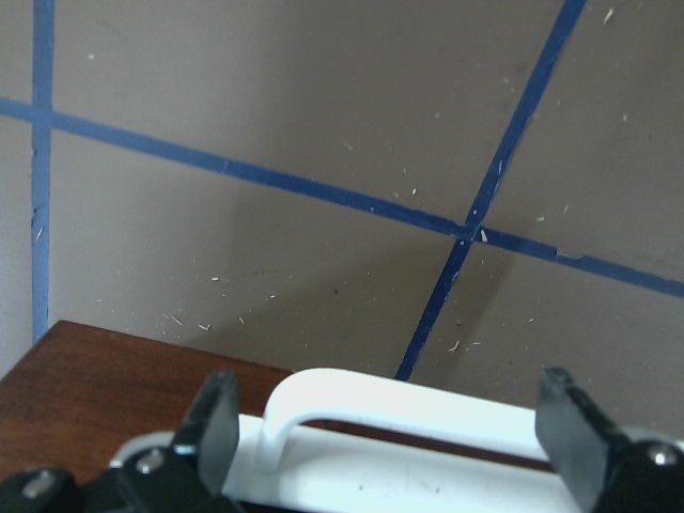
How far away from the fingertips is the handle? 0.019 metres
